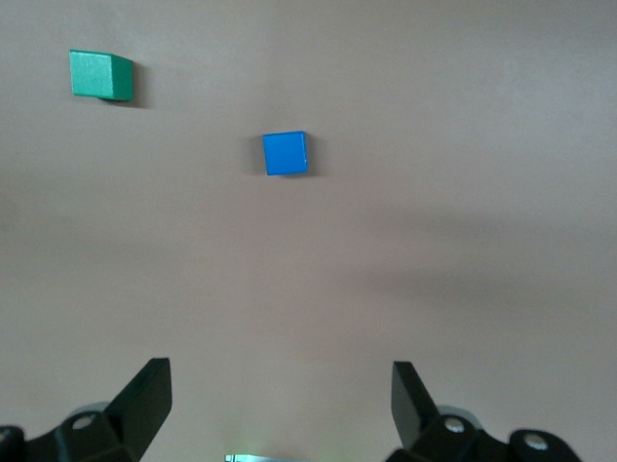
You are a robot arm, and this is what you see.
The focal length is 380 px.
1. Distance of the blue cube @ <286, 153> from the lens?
Depth: 45.9 centimeters.
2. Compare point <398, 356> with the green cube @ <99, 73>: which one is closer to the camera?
The nearer one is the green cube @ <99, 73>.
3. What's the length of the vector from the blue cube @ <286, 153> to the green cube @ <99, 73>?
approx 23.2 centimeters
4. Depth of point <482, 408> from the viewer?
61.3 centimeters from the camera.
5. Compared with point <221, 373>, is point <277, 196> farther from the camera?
no
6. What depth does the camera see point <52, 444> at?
I'd say 10.1 centimeters.
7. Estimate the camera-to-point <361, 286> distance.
Its depth is about 55.5 centimeters.
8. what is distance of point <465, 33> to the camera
Close to 46.0 centimeters.
